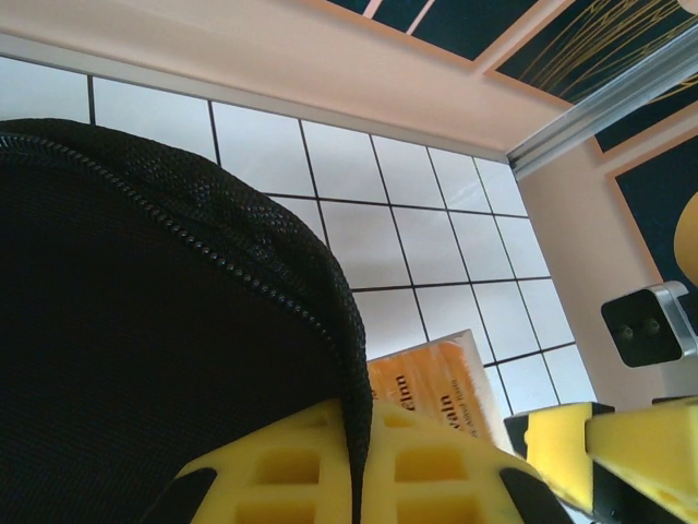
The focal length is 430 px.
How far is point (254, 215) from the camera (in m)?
0.06
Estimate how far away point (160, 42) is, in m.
0.38
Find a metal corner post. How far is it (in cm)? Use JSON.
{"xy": [611, 109], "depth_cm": 64.0}
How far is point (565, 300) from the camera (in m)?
0.71
